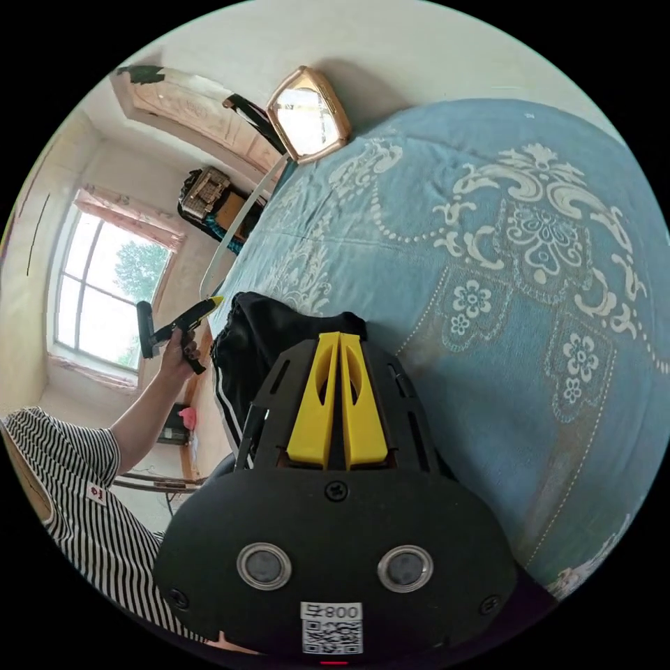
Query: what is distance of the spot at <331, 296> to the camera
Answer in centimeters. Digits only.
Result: 31.5
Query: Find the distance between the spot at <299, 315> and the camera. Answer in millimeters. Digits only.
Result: 330
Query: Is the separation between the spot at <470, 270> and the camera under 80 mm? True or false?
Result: false
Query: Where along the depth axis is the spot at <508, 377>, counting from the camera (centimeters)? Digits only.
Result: 13.1
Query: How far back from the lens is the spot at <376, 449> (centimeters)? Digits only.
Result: 6.2
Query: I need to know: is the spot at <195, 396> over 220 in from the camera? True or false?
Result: false
